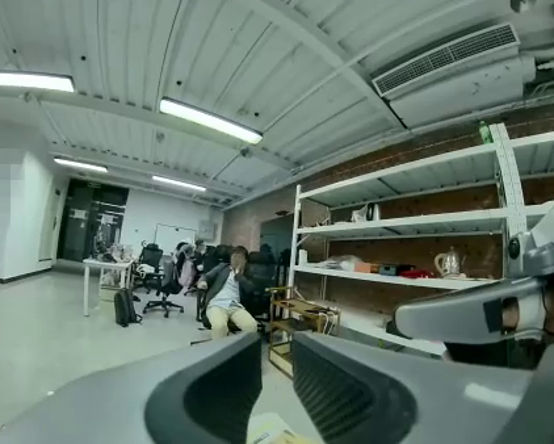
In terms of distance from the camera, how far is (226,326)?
4.987 ft

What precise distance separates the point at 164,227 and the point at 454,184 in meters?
5.486

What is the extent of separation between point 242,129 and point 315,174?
55.63 inches

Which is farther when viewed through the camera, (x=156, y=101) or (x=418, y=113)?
(x=156, y=101)

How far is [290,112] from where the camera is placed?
228.7cm

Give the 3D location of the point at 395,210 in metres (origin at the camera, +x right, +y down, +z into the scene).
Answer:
(1.227, -0.129, 1.884)

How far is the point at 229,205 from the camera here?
17.842 ft

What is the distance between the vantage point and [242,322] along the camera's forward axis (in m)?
1.625

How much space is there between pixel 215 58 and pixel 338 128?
166.0cm

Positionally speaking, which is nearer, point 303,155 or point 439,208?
point 439,208

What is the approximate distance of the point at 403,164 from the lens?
1322 millimetres

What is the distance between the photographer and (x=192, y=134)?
2.536 metres

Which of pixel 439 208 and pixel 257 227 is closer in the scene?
pixel 439 208

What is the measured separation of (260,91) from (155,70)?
1149 mm

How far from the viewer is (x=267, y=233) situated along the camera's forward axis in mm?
3127

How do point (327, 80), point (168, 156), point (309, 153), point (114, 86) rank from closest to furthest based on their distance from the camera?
point (327, 80)
point (114, 86)
point (309, 153)
point (168, 156)

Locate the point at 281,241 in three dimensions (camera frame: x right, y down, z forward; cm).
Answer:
(6.5, 26.9, 278.8)

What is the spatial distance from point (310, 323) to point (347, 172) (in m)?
1.930

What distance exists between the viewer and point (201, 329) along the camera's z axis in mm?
2189

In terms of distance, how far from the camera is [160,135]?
2.850 m

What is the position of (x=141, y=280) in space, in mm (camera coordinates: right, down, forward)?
(-2916, 1217, 3649)

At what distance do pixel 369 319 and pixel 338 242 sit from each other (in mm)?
1081

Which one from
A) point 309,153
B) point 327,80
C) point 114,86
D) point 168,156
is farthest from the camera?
point 168,156
